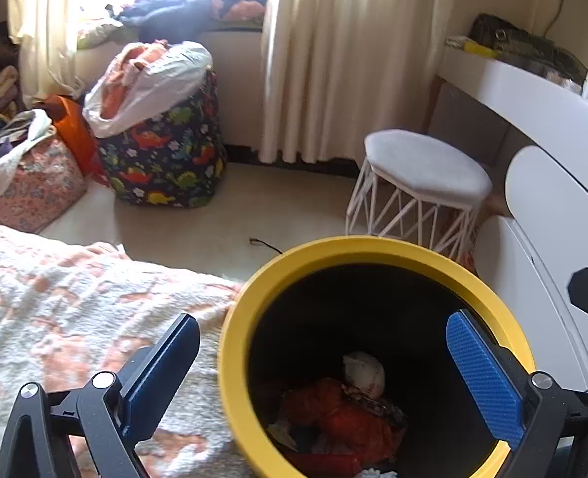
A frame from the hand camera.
Ranking the spot at pixel x=479, y=140 and the spot at pixel x=562, y=164 by distance from the camera, which comes out farther?
Answer: the spot at pixel x=479, y=140
How much more remote from the camera is the spot at pixel x=565, y=307 than the spot at pixel x=141, y=312? Round it.
Answer: My estimate is 5 in.
What's the camera's distance to the spot at pixel x=201, y=225? Round it.
Answer: Roughly 44 in from the viewpoint.
Is the spot at pixel x=512, y=138 or the spot at pixel x=93, y=179 the nearer one?
Answer: The spot at pixel x=512, y=138 is closer to the camera.
The spot at pixel x=479, y=140 from the spot at pixel x=565, y=307, distance? Round it.
Answer: Roughly 41 in.
